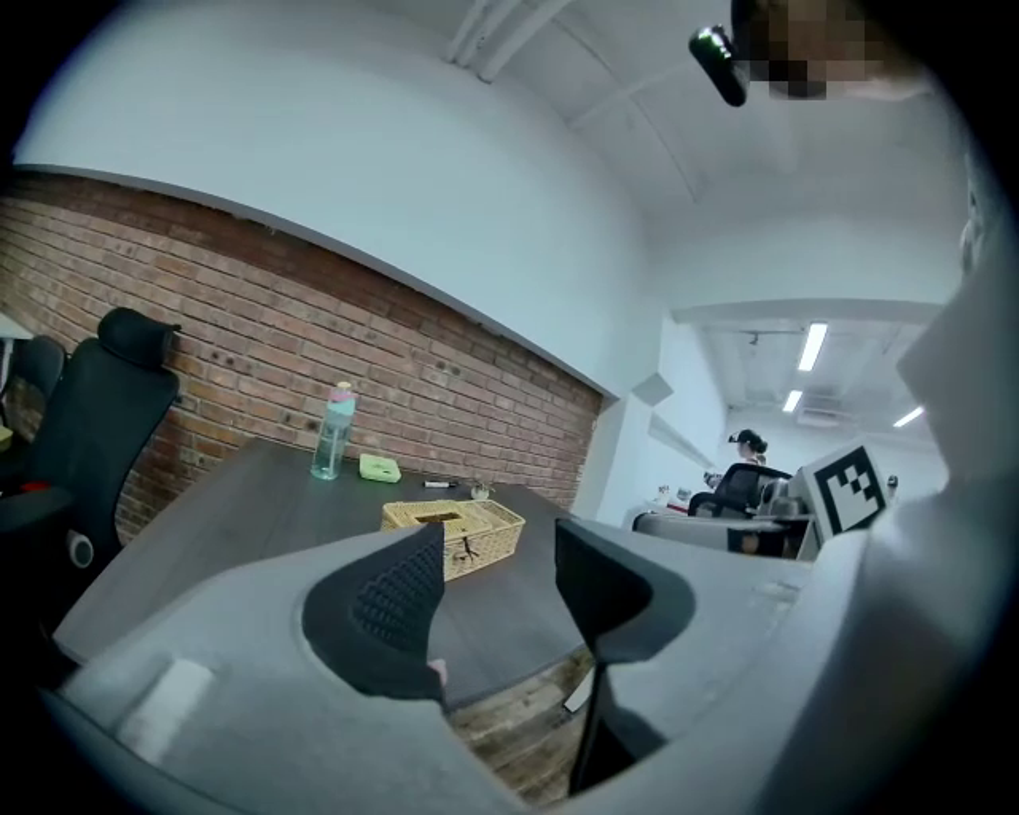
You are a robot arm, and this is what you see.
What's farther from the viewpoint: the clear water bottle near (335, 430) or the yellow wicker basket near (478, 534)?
The clear water bottle

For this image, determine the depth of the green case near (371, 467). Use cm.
71.4cm

